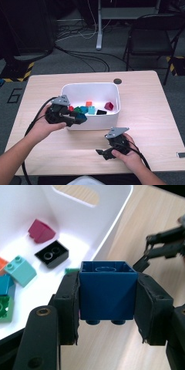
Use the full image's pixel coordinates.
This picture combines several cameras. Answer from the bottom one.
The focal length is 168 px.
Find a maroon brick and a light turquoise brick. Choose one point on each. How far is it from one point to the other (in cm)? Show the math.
Maroon brick: at (41, 230), depth ≈ 29.5 cm
Light turquoise brick: at (21, 268), depth ≈ 25.3 cm
Offset across the image ≈ 7.2 cm
Depth offset = 29.5 - 25.3 = 4.2 cm
Distance = √(offset across the image² + depth offset²) = √(7.2² + 4.2²) = 8.3 cm
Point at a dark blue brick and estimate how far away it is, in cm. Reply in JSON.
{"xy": [107, 295], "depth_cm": 9.6}
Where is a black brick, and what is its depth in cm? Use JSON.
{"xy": [52, 254], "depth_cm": 27.8}
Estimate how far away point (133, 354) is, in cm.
24.2
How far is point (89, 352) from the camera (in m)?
0.24
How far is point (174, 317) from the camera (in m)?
0.07
